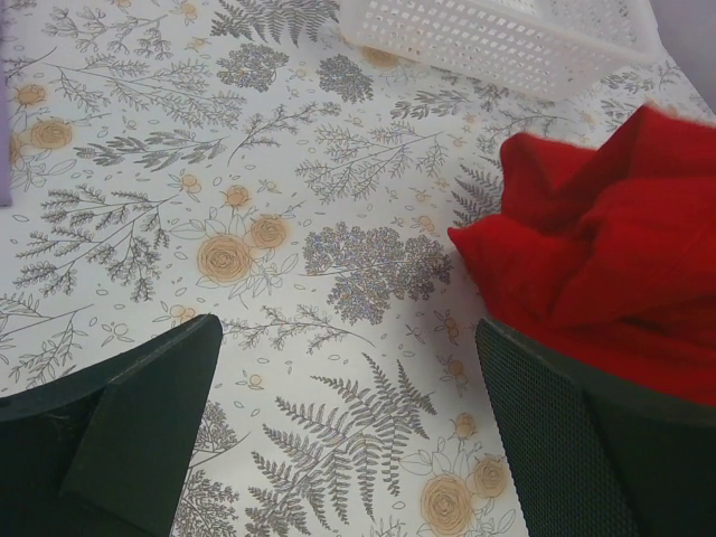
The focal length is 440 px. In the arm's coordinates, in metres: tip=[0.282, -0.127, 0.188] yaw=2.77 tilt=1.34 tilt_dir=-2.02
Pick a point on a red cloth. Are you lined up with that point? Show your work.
Red cloth: pixel (620, 279)
Going straight down, the gripper lands at: (270, 404)
Offset right in the image ≈ 0.148 m
Offset up in the image ≈ 0.045 m
Image right, in the arm's axes = (cos(yaw), sin(yaw)) = (cos(2.77), sin(2.77)) = (-0.932, 0.363)
Image up, in the arm's axes = (-sin(yaw), cos(yaw)) = (-0.363, -0.932)
Move = offset right * image right + offset up * image up = 0.148 * (-0.932, 0.363) + 0.045 * (-0.363, -0.932) = (-0.154, 0.012) m
Target = tip + move = (0.282, -0.127) + (-0.154, 0.012) = (0.128, -0.115) m
Length of the move = sqrt((-0.154)^2 + 0.012^2) = 0.154 m
Lined up (within 0.02 m)? 0.154 >= 0.02, so no
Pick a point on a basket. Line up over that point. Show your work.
Basket: pixel (545, 49)
Going straight down, the gripper lands at: (270, 404)
Offset right in the image ≈ 0.229 m
Offset up in the image ≈ 0.339 m
Image right, in the arm's axes = (cos(yaw), sin(yaw)) = (cos(2.77), sin(2.77)) = (-0.932, 0.363)
Image up, in the arm's axes = (-sin(yaw), cos(yaw)) = (-0.363, -0.932)
Move = offset right * image right + offset up * image up = 0.229 * (-0.932, 0.363) + 0.339 * (-0.363, -0.932) = (-0.336, -0.233) m
Target = tip + move = (0.282, -0.127) + (-0.336, -0.233) = (-0.054, -0.360) m
Length of the move = sqrt((-0.336)^2 + (-0.233)^2) = 0.409 m
Lined up already (within 0.02 m)? 0.409 >= 0.02, so no
